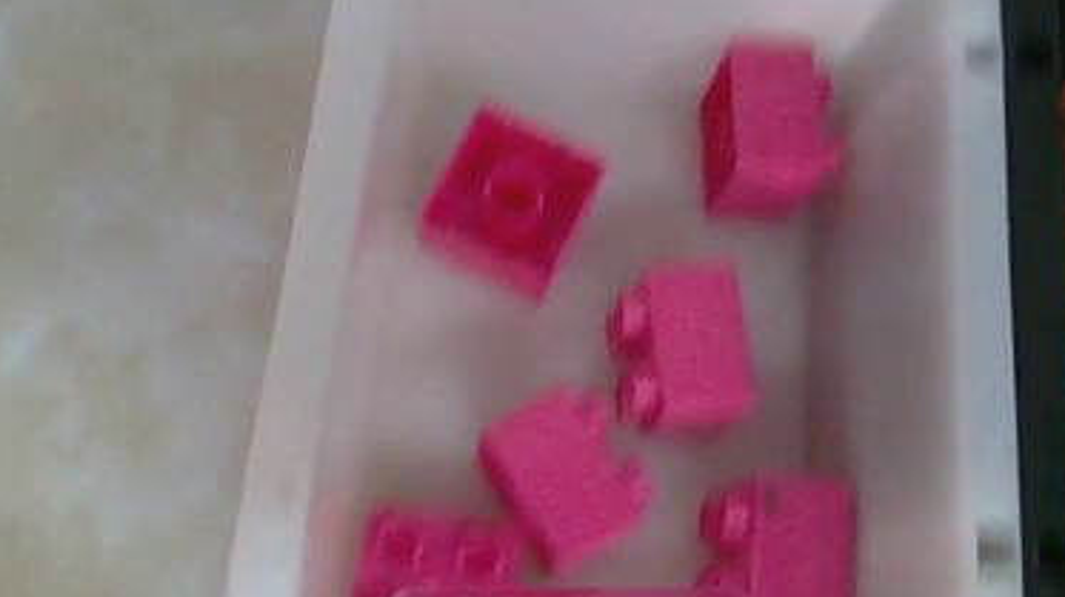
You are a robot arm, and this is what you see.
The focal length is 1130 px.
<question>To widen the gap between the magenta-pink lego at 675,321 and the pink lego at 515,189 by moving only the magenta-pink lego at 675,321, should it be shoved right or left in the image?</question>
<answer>right</answer>
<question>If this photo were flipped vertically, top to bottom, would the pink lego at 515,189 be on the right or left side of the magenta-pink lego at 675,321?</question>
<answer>left</answer>
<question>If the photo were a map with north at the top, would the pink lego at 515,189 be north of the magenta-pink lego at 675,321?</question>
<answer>yes</answer>
